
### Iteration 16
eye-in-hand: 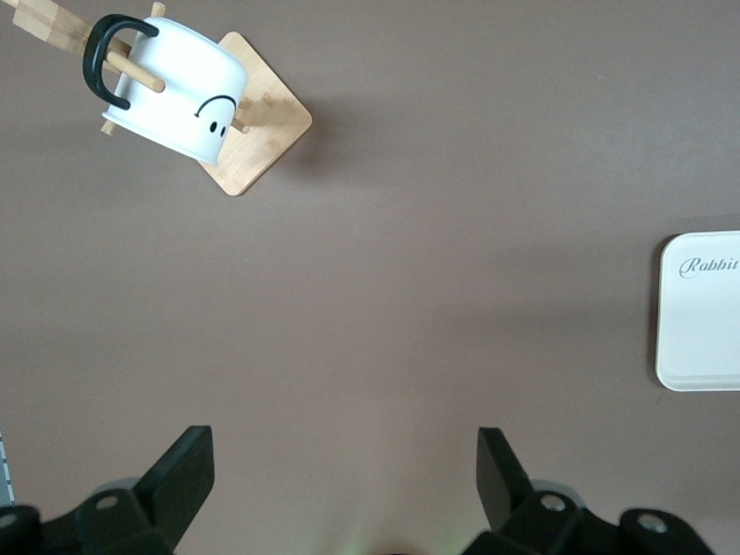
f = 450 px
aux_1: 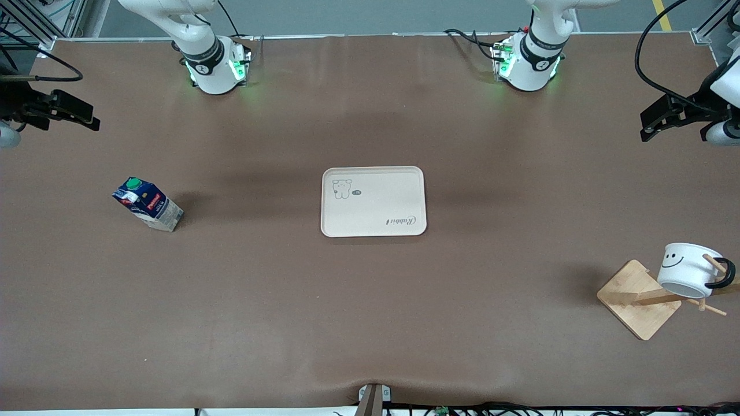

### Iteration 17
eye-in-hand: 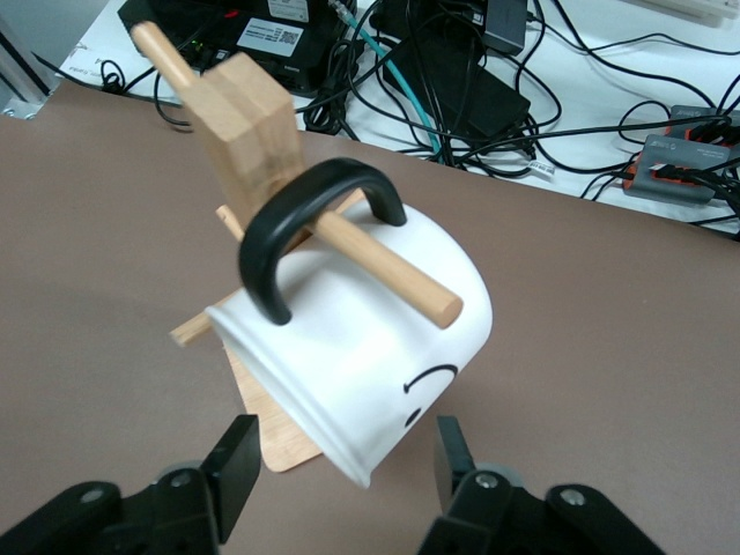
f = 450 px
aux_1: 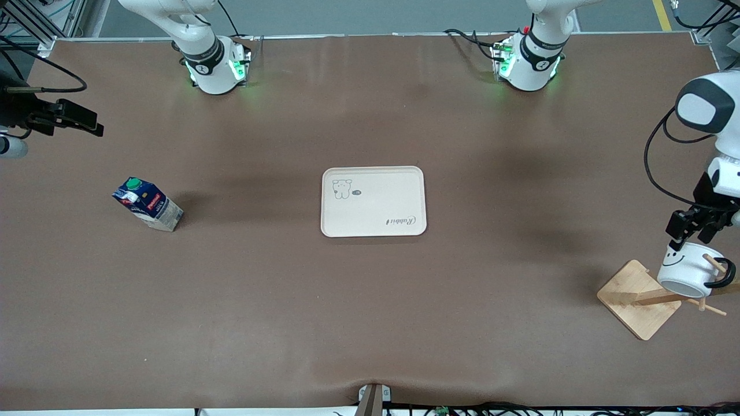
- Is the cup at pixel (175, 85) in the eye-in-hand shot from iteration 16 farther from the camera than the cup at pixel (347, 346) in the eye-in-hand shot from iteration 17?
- yes
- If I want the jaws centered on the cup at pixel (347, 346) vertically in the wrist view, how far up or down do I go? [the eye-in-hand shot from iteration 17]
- 0.040 m up
